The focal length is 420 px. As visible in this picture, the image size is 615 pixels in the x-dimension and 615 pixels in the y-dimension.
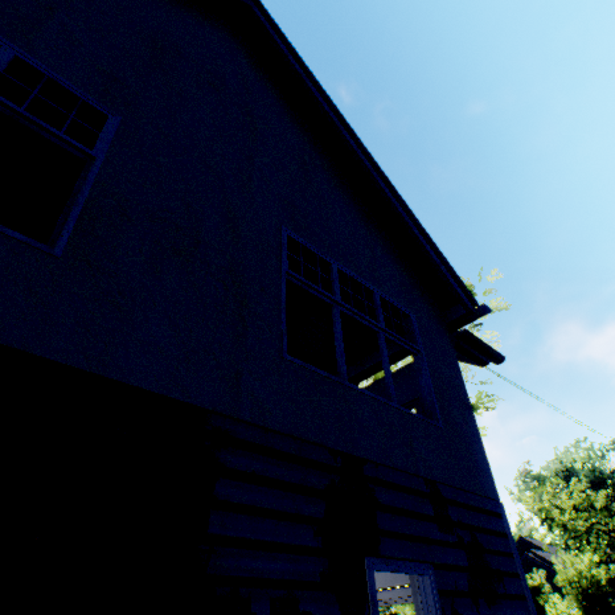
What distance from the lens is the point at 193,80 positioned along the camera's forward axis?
598 cm

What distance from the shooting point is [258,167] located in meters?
5.98

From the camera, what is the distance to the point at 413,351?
21.3 feet

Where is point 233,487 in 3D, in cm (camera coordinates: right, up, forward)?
(-56, -136, 312)

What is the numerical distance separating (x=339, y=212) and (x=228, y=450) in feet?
15.9

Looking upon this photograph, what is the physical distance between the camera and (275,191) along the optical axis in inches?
235

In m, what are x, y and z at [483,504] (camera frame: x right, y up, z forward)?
(2.36, -2.66, 5.52)

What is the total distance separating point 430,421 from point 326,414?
2.07m

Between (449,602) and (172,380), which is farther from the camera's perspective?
(449,602)

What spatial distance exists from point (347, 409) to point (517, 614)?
3.25 metres

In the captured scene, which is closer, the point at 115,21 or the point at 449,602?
the point at 449,602

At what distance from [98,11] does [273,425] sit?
17.2 feet

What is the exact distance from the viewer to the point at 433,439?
18.0 ft

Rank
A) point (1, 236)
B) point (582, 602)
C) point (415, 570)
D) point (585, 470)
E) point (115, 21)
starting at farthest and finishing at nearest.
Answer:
point (585, 470) → point (582, 602) → point (115, 21) → point (415, 570) → point (1, 236)

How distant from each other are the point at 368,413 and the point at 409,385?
15.5 ft

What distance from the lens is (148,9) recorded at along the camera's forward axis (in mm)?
6114

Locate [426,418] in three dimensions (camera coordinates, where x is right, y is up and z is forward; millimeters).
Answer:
(1606, -1509, 5613)

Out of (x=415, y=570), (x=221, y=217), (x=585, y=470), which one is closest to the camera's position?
(x=415, y=570)

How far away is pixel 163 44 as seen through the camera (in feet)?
19.4

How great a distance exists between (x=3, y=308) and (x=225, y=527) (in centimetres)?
205

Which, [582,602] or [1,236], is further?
[582,602]

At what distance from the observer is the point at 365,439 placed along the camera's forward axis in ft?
14.8

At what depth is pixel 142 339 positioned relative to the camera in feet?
10.7
